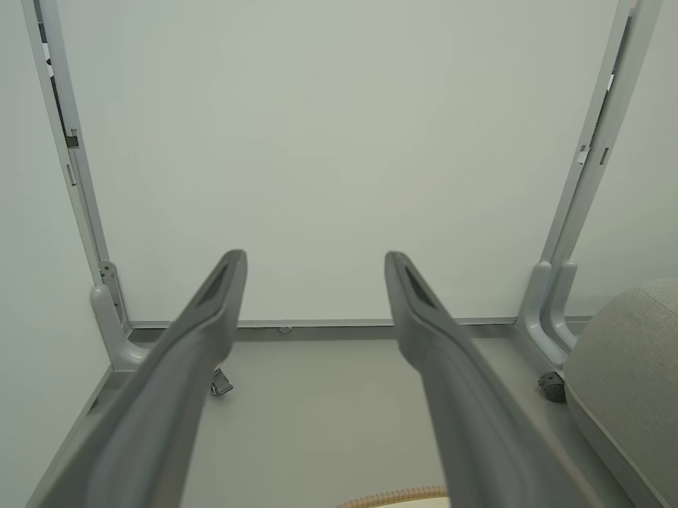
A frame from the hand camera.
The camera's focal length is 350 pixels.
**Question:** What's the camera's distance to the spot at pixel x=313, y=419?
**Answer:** 67.4 cm.

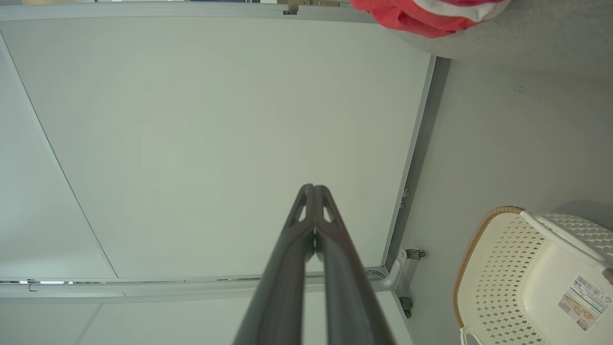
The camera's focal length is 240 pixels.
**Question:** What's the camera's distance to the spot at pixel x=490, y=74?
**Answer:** 55.0 cm.

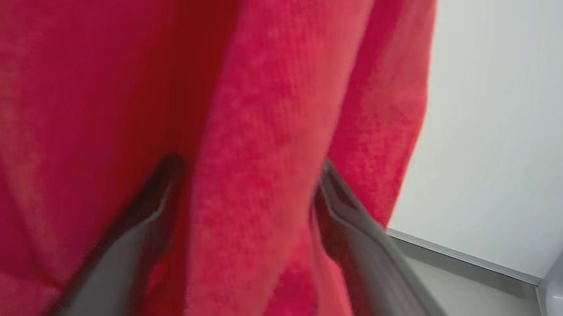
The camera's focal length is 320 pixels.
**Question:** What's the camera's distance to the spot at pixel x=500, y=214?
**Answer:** 64.0 cm.

